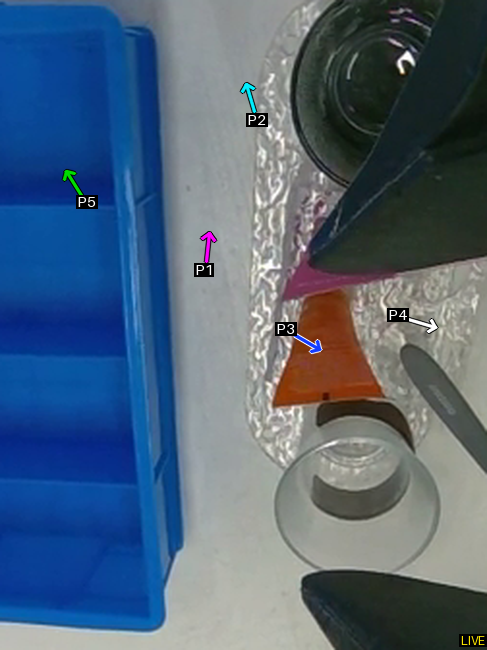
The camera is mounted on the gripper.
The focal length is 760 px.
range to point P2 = 17.0 inches
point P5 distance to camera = 17.9 inches
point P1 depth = 18.1 inches
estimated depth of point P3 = 13.9 inches
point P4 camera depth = 18.0 inches
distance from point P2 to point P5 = 4.5 inches
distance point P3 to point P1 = 5.4 inches
